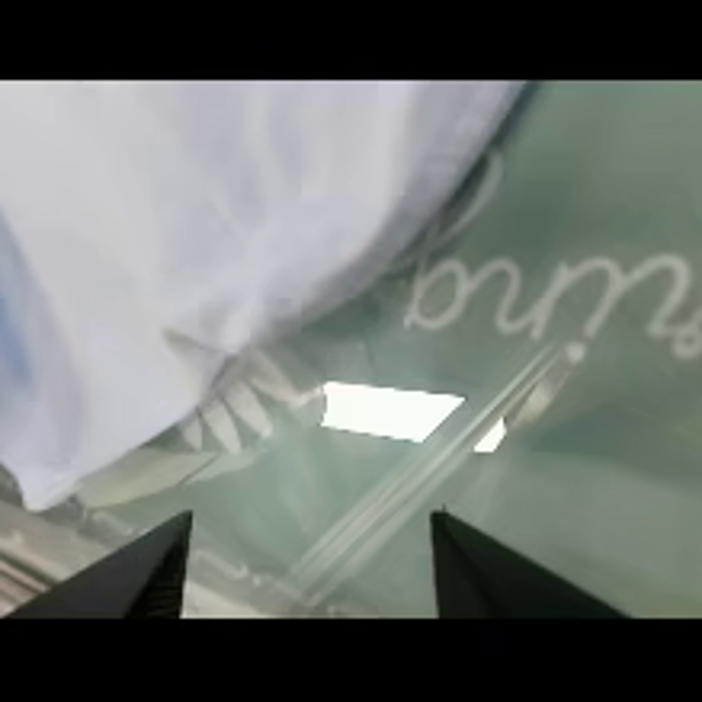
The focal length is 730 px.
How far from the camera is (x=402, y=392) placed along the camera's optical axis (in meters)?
0.183

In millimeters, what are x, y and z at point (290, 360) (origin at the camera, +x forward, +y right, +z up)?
(204, -17, -3)

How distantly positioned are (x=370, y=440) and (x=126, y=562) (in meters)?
0.075

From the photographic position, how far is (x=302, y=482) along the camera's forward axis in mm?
229

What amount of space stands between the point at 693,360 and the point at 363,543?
0.394 ft

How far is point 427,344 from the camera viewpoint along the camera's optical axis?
0.171 meters

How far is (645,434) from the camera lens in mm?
148

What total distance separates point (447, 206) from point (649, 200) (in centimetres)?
3.9

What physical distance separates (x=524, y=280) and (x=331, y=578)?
0.458 feet

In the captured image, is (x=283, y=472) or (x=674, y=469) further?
(x=283, y=472)

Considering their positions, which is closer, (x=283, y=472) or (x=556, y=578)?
(x=556, y=578)

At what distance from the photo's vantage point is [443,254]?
0.157 meters

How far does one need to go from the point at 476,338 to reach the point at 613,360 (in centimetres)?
2.9

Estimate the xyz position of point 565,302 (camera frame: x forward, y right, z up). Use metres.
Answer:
(0.145, 0.041, 0.009)

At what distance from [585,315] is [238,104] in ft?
0.296

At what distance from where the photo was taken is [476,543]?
170 millimetres

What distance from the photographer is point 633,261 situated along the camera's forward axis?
0.134 metres

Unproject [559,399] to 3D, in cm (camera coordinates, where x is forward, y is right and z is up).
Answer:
(15.7, 4.4, -1.0)

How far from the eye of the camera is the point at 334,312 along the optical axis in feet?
0.607

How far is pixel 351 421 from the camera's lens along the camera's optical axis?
201 mm
